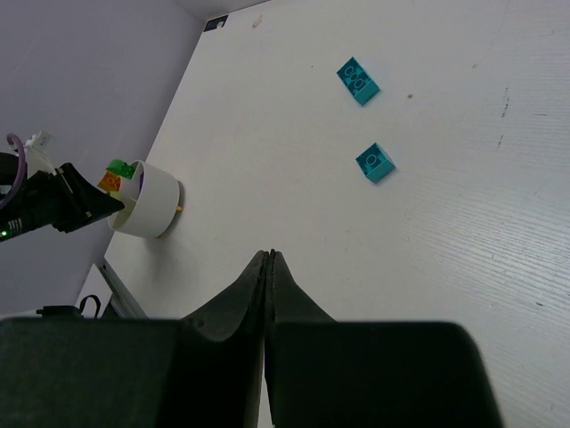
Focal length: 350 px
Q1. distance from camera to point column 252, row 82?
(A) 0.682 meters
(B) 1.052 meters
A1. (A) 0.682 meters

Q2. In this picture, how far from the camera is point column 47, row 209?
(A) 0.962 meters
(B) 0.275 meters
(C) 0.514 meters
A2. (C) 0.514 meters

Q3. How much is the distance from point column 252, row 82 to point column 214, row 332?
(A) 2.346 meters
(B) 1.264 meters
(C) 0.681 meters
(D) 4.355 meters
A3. (C) 0.681 meters

